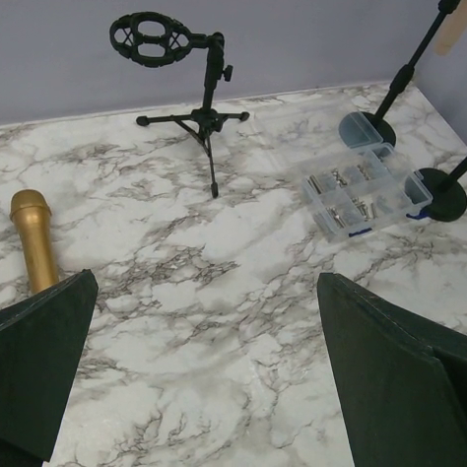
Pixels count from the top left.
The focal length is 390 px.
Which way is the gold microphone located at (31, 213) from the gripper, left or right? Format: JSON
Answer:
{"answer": "left"}
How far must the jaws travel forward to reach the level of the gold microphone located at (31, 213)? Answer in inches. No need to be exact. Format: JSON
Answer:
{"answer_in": 10}
